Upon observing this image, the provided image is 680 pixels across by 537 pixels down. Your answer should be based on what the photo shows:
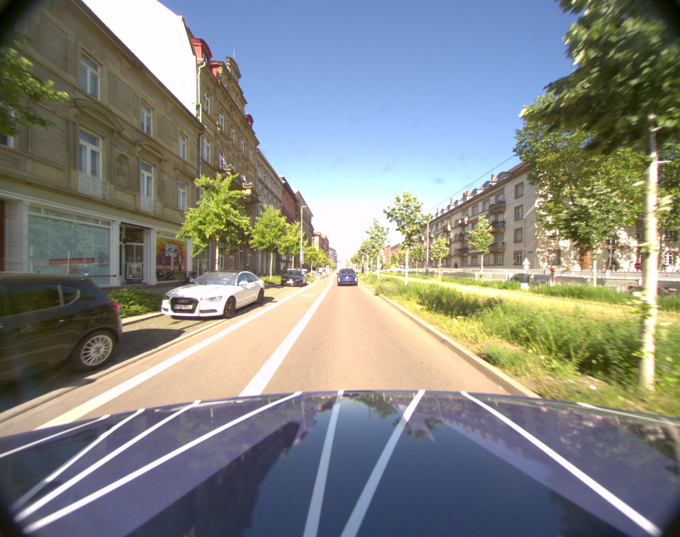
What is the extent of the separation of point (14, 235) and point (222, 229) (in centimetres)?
665

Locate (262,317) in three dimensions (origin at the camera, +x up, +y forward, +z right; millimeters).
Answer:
(-1634, 8359, -2747)

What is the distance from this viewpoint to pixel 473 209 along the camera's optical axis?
1809 inches

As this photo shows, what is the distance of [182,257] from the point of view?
17.1 m

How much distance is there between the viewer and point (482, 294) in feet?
47.8

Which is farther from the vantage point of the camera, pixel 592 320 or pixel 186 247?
pixel 186 247

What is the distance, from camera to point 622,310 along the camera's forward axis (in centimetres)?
928

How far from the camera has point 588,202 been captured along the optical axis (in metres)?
12.2

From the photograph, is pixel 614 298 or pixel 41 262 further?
pixel 614 298

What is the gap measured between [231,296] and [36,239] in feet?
27.6

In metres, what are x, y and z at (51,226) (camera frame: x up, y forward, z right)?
(1.80, 9.53, -11.57)

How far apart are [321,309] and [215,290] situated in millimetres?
3963

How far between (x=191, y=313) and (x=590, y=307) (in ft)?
50.4

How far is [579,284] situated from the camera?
14.0 metres

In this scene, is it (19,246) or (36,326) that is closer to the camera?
(36,326)

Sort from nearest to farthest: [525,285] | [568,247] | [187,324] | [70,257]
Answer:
1. [187,324]
2. [70,257]
3. [525,285]
4. [568,247]

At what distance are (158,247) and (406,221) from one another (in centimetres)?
1506

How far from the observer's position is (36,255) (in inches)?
359

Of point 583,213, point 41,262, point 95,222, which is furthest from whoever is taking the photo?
point 583,213

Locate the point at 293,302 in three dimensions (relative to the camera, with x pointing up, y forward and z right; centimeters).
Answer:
(-155, 1189, -238)

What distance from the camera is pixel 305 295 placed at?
15.0m

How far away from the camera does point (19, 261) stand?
8.46m

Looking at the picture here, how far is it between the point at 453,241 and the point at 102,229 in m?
56.4
